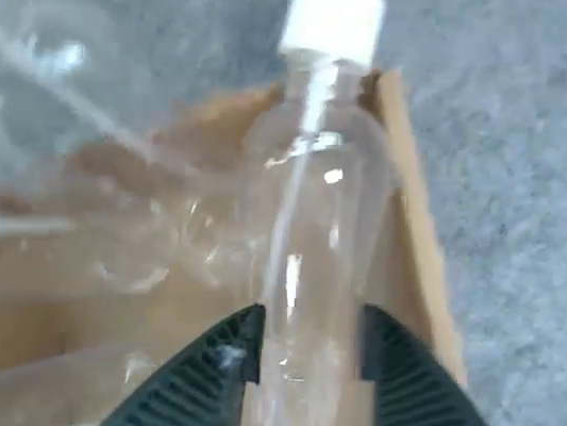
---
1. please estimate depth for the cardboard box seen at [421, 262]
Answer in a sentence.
The range from the camera to the cardboard box seen at [421, 262] is 12.1cm.
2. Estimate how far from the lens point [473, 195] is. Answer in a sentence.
The camera depth at point [473, 195] is 15.6cm.
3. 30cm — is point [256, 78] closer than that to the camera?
yes
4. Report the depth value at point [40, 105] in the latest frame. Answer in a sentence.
The range from the camera to point [40, 105] in the latest frame is 20.9cm.
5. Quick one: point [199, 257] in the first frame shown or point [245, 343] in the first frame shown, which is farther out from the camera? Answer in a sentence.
Out of point [245, 343] in the first frame shown and point [199, 257] in the first frame shown, the one further from the camera is point [199, 257] in the first frame shown.
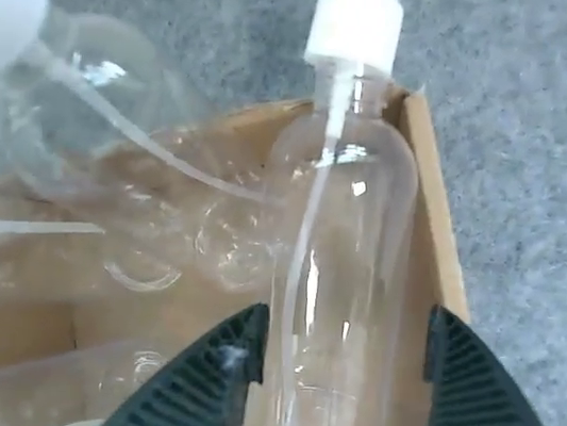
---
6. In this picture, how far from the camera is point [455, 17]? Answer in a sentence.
The camera's distance to point [455, 17] comes out to 17.0cm.
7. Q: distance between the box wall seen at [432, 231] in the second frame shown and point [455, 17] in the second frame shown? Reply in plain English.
Straight-line distance, the box wall seen at [432, 231] in the second frame shown to point [455, 17] in the second frame shown: 9.1cm.
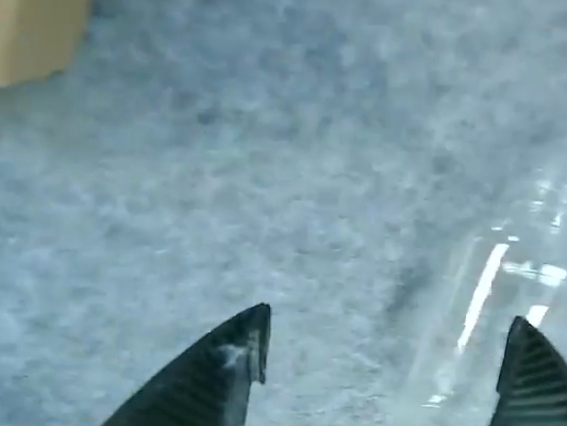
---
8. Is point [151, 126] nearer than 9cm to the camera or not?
no
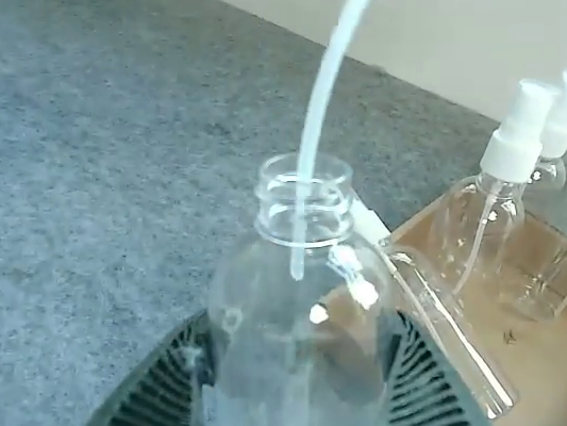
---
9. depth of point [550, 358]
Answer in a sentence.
Point [550, 358] appears at a camera distance of 26.8cm.
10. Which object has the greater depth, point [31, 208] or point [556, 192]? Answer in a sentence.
Of point [31, 208] and point [556, 192], the one sitting further away is point [31, 208].
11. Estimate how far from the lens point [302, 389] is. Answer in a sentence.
The photo places point [302, 389] at a depth of 11.0cm.
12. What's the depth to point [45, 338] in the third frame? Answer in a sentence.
Along the camera's viewing axis, point [45, 338] in the third frame is 19.9cm out.
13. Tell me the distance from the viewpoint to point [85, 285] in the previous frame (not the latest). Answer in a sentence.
From where the picture was taken, point [85, 285] in the previous frame (not the latest) is about 18.8cm away.
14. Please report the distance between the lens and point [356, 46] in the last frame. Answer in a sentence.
Point [356, 46] in the last frame sits 51.7cm from the camera.
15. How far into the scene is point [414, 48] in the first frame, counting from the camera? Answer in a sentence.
By my estimate, point [414, 48] in the first frame is 16.6cm from the camera.
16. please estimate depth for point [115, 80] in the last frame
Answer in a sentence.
Point [115, 80] in the last frame is at a depth of 44.7cm.
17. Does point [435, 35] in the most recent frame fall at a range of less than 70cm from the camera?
yes
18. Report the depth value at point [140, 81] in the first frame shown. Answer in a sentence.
The range from the camera to point [140, 81] in the first frame shown is 19.6cm.
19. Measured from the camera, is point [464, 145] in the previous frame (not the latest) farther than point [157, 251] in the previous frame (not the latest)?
no
